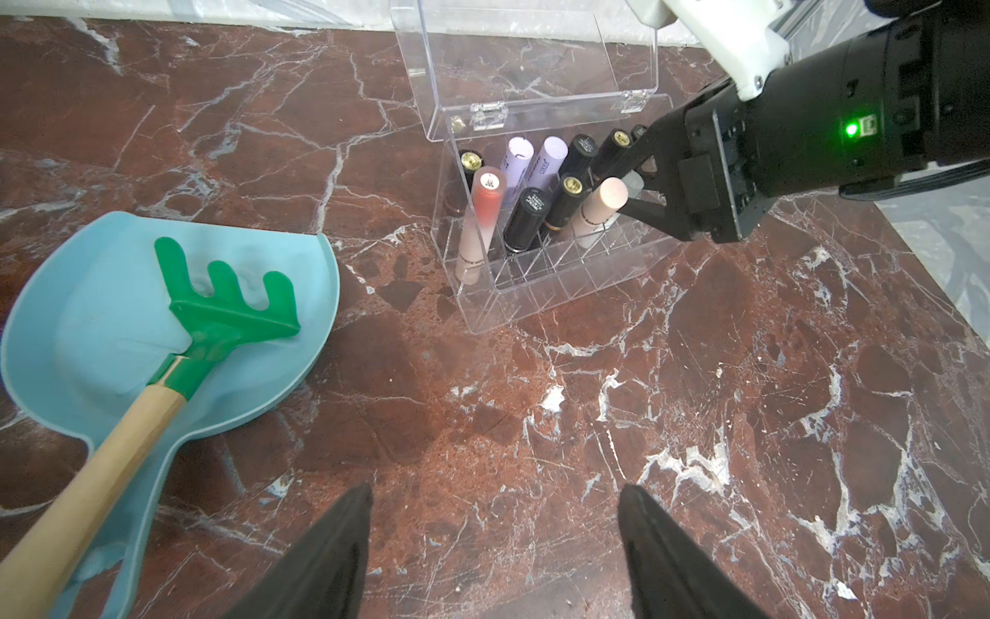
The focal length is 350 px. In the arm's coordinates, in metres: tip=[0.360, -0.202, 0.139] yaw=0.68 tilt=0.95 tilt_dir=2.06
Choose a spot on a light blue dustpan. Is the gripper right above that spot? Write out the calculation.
Light blue dustpan: pixel (106, 332)
Spot straight below the gripper: (438, 497)
Offset right in the picture ≈ -0.190 m
Offset up in the picture ≈ 0.078 m
Picture right, in the arm's axes = (cos(yaw), sin(yaw)) = (cos(0.68), sin(0.68)) = (0.778, 0.629)
Picture up, in the arm's axes = (-sin(yaw), cos(yaw)) = (-0.629, 0.778)
Move = offset right * picture right + offset up * picture up = -0.190 * (0.778, 0.629) + 0.078 * (-0.629, 0.778) = (-0.197, -0.059) m
Target = tip + move = (0.360, -0.202) + (-0.197, -0.059) = (0.163, -0.261) m
Distance to move = sqrt((-0.197)^2 + (-0.059)^2) = 0.206 m
Lined up (within 0.02 m)? 0.206 >= 0.02, so no
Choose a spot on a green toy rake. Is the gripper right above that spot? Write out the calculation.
Green toy rake: pixel (230, 306)
Spot straight below the gripper: (438, 497)
Offset right in the picture ≈ -0.128 m
Offset up in the picture ≈ 0.093 m
Picture right, in the arm's axes = (cos(yaw), sin(yaw)) = (cos(0.68), sin(0.68)) = (0.778, 0.629)
Picture up, in the arm's axes = (-sin(yaw), cos(yaw)) = (-0.629, 0.778)
Move = offset right * picture right + offset up * picture up = -0.128 * (0.778, 0.629) + 0.093 * (-0.629, 0.778) = (-0.158, -0.008) m
Target = tip + move = (0.360, -0.202) + (-0.158, -0.008) = (0.202, -0.210) m
Distance to move = sqrt((-0.158)^2 + (-0.008)^2) = 0.158 m
Lined up (within 0.02 m)? 0.158 >= 0.02, so no
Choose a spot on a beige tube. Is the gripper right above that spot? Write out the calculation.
Beige tube: pixel (598, 212)
Spot straight below the gripper: (438, 497)
Offset right in the picture ≈ 0.088 m
Offset up in the picture ≈ 0.158 m
Picture right, in the arm's axes = (cos(yaw), sin(yaw)) = (cos(0.68), sin(0.68)) = (0.778, 0.629)
Picture up, in the arm's axes = (-sin(yaw), cos(yaw)) = (-0.629, 0.778)
Move = offset right * picture right + offset up * picture up = 0.088 * (0.778, 0.629) + 0.158 * (-0.629, 0.778) = (-0.031, 0.178) m
Target = tip + move = (0.360, -0.202) + (-0.031, 0.178) = (0.329, -0.024) m
Distance to move = sqrt((-0.031)^2 + 0.178^2) = 0.181 m
Lined up (within 0.02 m)? 0.181 >= 0.02, so no
